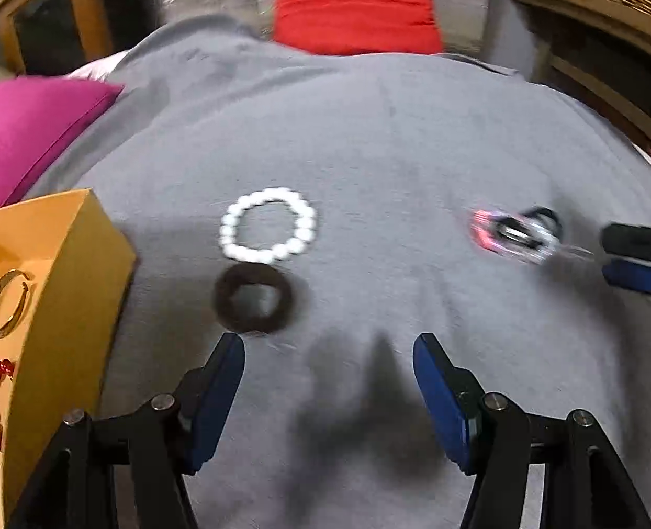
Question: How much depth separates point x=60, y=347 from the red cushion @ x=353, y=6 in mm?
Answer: About 446 mm

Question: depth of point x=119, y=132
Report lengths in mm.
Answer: About 320 mm

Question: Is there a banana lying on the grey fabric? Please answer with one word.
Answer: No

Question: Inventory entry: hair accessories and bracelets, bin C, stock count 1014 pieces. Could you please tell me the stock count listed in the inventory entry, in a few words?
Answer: 1014 pieces

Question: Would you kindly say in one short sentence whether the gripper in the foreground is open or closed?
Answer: The gripper's jaws are open.

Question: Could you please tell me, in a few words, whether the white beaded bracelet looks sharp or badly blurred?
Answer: Fairly sharp

